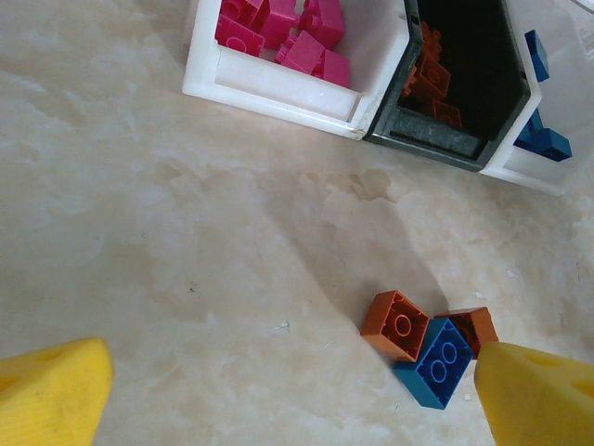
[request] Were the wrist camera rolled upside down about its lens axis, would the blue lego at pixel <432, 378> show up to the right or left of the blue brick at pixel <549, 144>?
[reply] right
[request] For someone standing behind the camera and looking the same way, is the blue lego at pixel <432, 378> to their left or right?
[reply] right
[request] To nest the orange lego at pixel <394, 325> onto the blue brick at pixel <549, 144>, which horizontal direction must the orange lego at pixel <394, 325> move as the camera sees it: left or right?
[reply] right
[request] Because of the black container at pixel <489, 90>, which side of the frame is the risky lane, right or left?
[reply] right
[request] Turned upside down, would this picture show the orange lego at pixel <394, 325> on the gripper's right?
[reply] no
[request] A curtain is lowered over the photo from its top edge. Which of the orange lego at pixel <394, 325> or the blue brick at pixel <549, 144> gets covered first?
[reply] the blue brick
